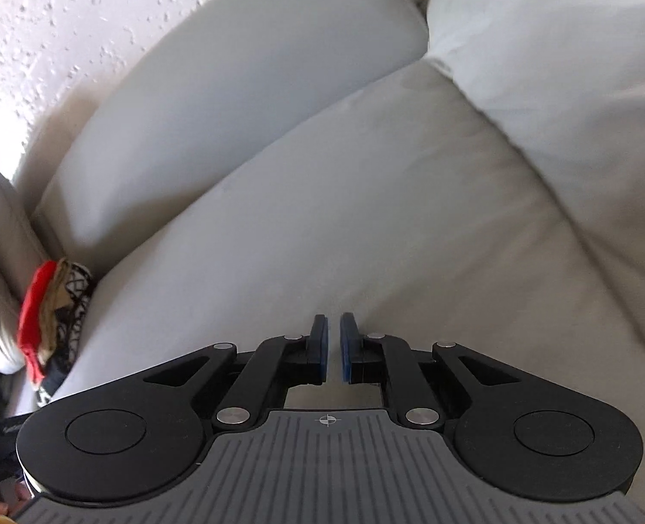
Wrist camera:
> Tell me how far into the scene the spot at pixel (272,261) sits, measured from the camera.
24.3 cm
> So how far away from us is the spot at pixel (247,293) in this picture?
23.7 cm
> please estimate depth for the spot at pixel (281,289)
21.8 cm
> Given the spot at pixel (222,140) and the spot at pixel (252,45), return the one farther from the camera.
the spot at pixel (222,140)
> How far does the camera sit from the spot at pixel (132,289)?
39.7 cm
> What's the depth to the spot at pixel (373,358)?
9.1 cm
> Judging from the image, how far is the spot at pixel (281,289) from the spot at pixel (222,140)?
30.0 cm
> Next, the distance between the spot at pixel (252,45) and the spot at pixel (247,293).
33.4 cm
